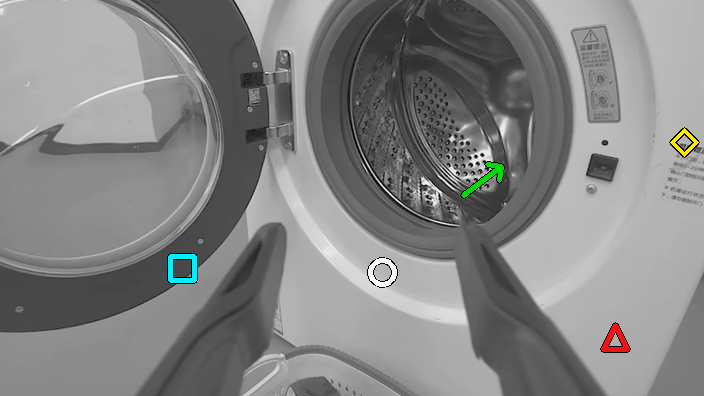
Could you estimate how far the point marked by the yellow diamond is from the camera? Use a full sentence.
From the lens, the point marked by the yellow diamond is about 30.8 cm away.

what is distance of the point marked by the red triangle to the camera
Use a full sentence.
The camera depth at the point marked by the red triangle is 38.3 cm.

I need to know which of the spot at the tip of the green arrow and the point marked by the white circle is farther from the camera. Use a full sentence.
From the camera's viewpoint, the farther of the spot at the tip of the green arrow and the point marked by the white circle is the spot at the tip of the green arrow.

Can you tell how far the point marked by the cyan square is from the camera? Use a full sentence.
From the viewpoint of this photo, the point marked by the cyan square is 54.0 cm away.

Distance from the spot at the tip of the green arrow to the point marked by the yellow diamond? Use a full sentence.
The real-world distance between the point marked by the yellow diamond and the spot at the tip of the green arrow is approximately 45.8 cm.

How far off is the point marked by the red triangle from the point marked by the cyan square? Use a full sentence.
Between the point marked by the cyan square and the point marked by the red triangle, the distance is 48.4 cm.

